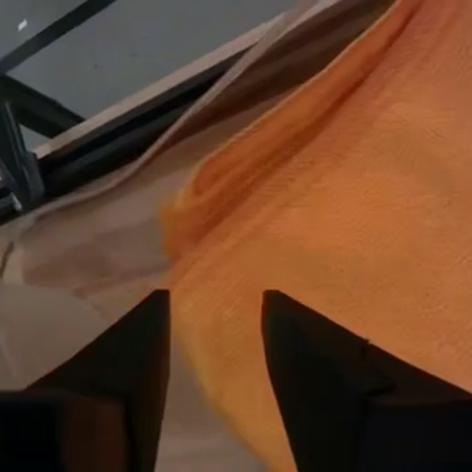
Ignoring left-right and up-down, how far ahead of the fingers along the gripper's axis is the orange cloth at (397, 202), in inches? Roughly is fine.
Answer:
approximately 3 in
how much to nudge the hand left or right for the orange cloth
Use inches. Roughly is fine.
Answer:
3 in to the right
